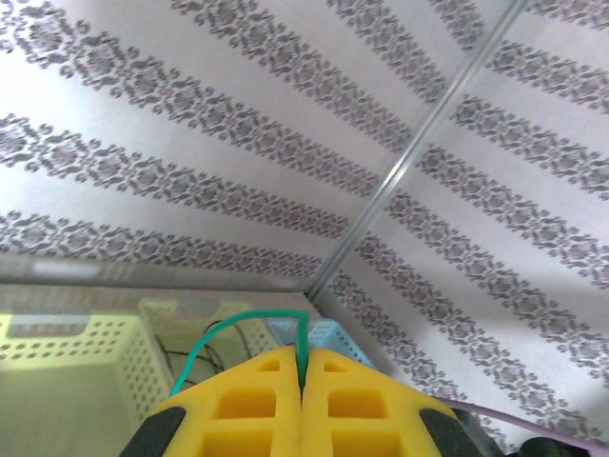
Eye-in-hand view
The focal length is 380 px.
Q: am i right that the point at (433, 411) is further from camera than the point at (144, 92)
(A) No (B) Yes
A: A
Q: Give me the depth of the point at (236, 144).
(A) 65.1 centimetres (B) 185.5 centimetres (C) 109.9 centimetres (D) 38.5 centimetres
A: A
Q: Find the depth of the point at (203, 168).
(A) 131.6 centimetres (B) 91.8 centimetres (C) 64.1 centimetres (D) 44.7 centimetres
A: C
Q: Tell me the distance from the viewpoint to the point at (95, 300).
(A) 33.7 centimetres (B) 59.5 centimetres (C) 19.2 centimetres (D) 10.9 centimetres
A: B
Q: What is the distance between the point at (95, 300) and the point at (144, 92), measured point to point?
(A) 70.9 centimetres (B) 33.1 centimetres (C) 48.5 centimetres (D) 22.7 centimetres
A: B
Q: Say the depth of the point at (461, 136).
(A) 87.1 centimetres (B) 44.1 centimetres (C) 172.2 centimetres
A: A
